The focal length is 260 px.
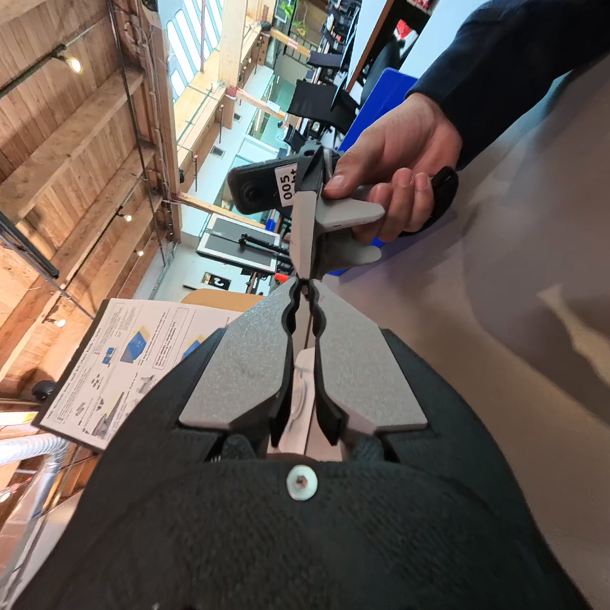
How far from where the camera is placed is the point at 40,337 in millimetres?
3718

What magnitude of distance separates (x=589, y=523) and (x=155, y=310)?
0.64 metres

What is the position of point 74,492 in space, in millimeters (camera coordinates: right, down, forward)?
(-4439, 3614, 4922)

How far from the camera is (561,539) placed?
13.7 centimetres

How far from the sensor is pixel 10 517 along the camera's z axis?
346.7cm

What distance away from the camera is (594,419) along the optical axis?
0.14 metres

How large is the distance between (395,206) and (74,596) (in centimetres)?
22.3

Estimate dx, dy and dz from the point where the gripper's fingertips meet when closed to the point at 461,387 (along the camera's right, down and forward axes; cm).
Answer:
(13.4, 8.5, 6.6)

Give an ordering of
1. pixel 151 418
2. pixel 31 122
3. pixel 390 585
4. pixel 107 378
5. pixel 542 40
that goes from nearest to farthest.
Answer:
1. pixel 390 585
2. pixel 151 418
3. pixel 542 40
4. pixel 107 378
5. pixel 31 122

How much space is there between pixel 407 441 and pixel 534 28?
0.29 metres

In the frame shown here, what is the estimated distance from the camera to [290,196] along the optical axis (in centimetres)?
26.8

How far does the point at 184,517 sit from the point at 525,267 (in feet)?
0.84

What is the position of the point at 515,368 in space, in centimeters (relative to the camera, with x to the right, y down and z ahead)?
(15.1, 4.6, 18.4)

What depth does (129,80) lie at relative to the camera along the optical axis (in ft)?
11.69

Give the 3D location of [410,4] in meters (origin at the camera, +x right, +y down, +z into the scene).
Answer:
(0.512, -1.464, 1.247)

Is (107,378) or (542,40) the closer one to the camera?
(542,40)

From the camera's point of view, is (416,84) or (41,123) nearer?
(416,84)

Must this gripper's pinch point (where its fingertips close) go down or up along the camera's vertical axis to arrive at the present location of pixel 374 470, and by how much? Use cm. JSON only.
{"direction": "down", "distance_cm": 4.8}

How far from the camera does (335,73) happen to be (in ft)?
10.29

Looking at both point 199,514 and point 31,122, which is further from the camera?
point 31,122

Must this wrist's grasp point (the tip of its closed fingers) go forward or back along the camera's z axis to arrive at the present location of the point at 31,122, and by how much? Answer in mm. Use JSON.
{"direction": "forward", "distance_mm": 2519}

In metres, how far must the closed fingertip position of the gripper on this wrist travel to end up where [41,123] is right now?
4.37

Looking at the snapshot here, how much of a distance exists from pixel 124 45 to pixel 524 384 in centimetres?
545.6

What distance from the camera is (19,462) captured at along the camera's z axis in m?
3.59

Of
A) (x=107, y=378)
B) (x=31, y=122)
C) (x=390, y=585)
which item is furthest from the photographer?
(x=31, y=122)

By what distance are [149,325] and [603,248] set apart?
640 millimetres

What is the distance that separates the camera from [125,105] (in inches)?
155.41
